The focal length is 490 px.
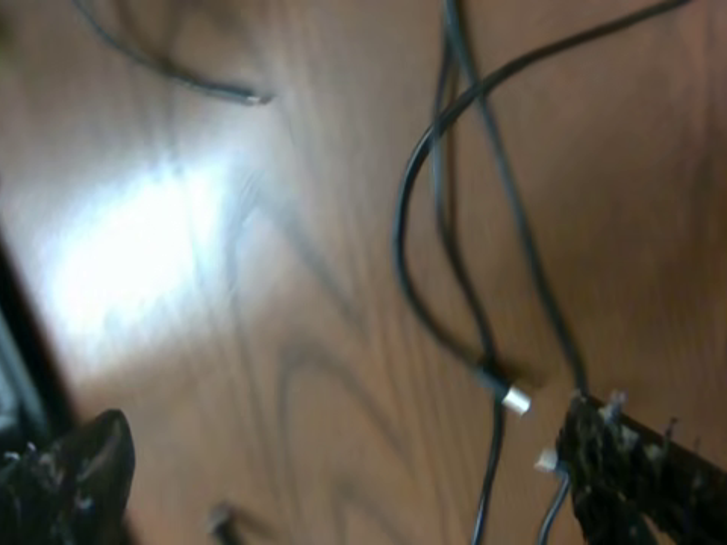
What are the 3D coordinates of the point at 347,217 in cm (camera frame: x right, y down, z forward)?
(-0.9, -3.0, 27.1)

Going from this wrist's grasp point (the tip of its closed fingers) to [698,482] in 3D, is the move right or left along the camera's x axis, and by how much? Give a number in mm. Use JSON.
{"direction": "right", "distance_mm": 49}

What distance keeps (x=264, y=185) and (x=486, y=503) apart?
0.757 feet

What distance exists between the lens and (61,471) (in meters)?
0.070

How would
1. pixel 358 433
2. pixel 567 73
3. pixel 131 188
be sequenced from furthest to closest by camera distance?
pixel 358 433, pixel 131 188, pixel 567 73

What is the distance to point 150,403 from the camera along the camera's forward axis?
11.90 inches

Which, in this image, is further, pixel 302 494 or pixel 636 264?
pixel 302 494

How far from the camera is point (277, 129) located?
263 mm

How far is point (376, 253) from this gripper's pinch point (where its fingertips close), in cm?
18.5

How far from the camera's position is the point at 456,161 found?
261mm

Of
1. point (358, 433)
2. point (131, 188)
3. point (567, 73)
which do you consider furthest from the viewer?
point (358, 433)

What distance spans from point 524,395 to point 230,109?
229 mm

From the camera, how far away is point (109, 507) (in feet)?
0.277

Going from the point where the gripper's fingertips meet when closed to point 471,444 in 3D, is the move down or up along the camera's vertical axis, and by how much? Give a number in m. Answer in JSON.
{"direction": "down", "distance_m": 0.067}

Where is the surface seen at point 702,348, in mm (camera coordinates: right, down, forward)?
(182, 41, 275)

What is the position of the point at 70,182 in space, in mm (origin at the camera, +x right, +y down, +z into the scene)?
(-172, -53, 276)

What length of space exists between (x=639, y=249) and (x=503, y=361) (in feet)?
0.303

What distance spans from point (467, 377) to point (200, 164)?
0.635 feet

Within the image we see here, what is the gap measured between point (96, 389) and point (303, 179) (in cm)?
19.0

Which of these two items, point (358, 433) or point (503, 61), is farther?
point (358, 433)

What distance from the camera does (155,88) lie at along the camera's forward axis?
0.262m

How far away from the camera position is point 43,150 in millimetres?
273

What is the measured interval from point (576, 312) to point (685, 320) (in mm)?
56

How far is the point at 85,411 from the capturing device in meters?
0.306

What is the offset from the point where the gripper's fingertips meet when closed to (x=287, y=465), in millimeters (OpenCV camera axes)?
(-42, 86, 210)

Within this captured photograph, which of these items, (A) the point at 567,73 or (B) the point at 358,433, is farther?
(B) the point at 358,433

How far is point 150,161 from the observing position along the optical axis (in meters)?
0.271
